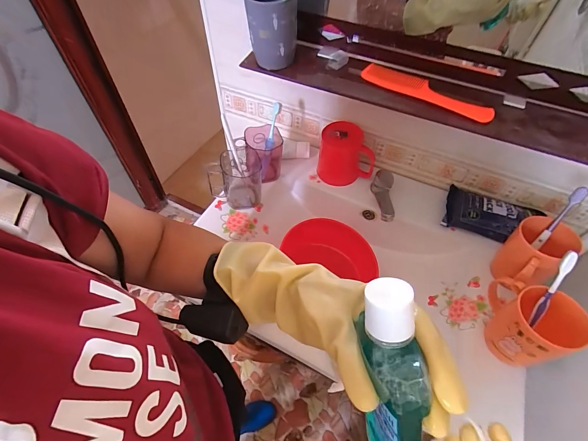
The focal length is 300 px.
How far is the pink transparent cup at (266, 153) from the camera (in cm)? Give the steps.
Opposite edges: (264, 124), (264, 182)
True size ≈ 12.5 cm
Size in pixels = 182 − 124 = 58 px
Distance from the camera = focal length × true size / size in pixels = 300 × 12.5 / 58 = 64.7 cm
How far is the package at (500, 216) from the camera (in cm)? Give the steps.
Opposite edges: (450, 186), (545, 215)
True size ≈ 19.5 cm
Size in pixels = √((545 − 450)² + (215 − 186)²) = 99 px
Distance from the camera = focal length × true size / size in pixels = 300 × 19.5 / 99 = 59.1 cm
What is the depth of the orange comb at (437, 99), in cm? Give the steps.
Opposite edges: (363, 68), (494, 116)
True size ≈ 22.4 cm
Size in pixels = √((494 − 363)² + (116 − 68)²) = 140 px
Distance from the camera = focal length × true size / size in pixels = 300 × 22.4 / 140 = 48.0 cm
